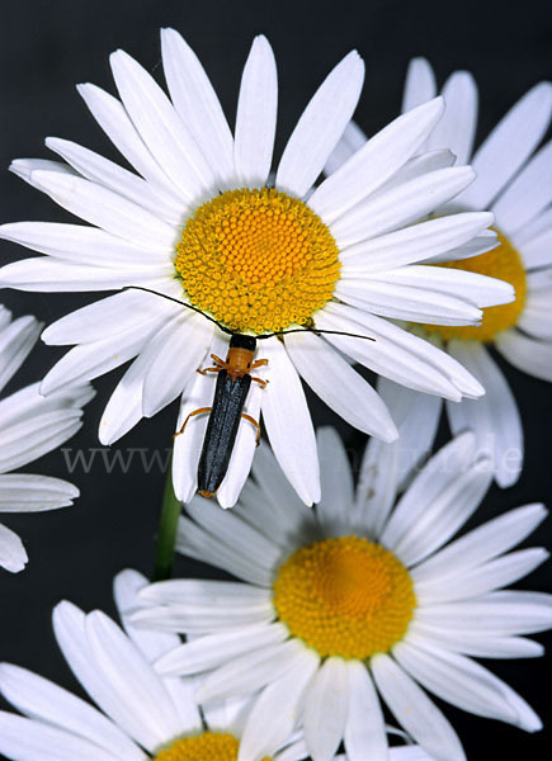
What's the physical length of the white daisy petal seen at <289, 424> (millimetres)?
=> 15
how wide the yellow pollen disc seen at <258, 260> is (millimetres)?
=> 15
Can I get the width of the white daisy petal seen at <289, 424> (millimetres)?
=> 4
Range to the longhorn beetle seen at <229, 397> (millimetres)?
=> 139
